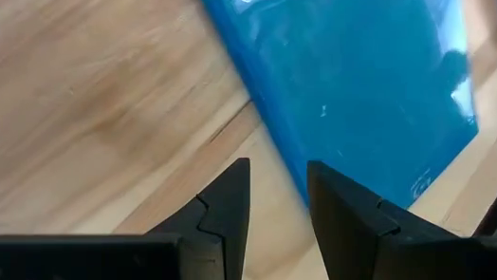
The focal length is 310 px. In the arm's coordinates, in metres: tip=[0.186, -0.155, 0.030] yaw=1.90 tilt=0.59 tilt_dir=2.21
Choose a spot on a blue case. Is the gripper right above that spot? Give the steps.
Blue case: at (336, 18)
Spot straight below the gripper: (240, 155)
Error right in the image ≈ 0.043 m
Error up in the image ≈ 0.059 m
Image right, in the arm's axes = (cos(yaw), sin(yaw)) = (cos(1.90), sin(1.90)) = (-0.323, 0.946)
Image up, in the arm's axes = (-sin(yaw), cos(yaw)) = (-0.946, -0.323)
Move = error right × image right + error up × image up = 0.043 × (-0.323, 0.946) + 0.059 × (-0.946, -0.323) = (-0.070, 0.022) m
Goal = tip + move = (0.186, -0.155) + (-0.070, 0.022) = (0.116, -0.133) m
Length of the move = √((-0.070)² + 0.022²) = 0.073 m
Lined up (within 0.02 m)? 0.073 ≥ 0.02, so no
